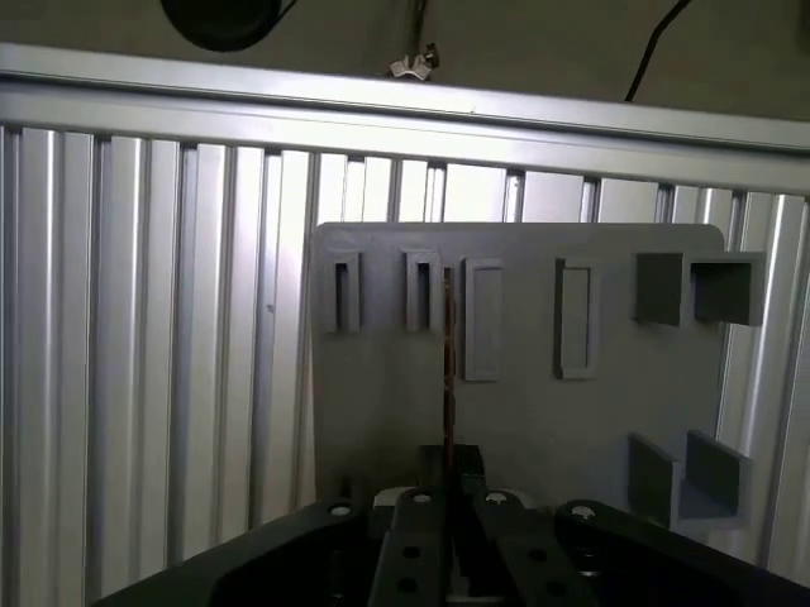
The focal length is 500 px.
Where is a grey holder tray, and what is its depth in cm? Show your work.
Pixel: (589, 331)
Edges: (313, 356), (716, 379)
Span in the image = sqrt((716 - 313)^2 + (379 - 356)^2) = 404 px
Real span ≈ 20.7 cm
Distance from the camera = focal length * real span / span in the image = 500 * 20.7 / 404 = 25.6 cm
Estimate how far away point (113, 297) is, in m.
0.240
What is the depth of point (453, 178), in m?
0.245
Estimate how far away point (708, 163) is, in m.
0.254
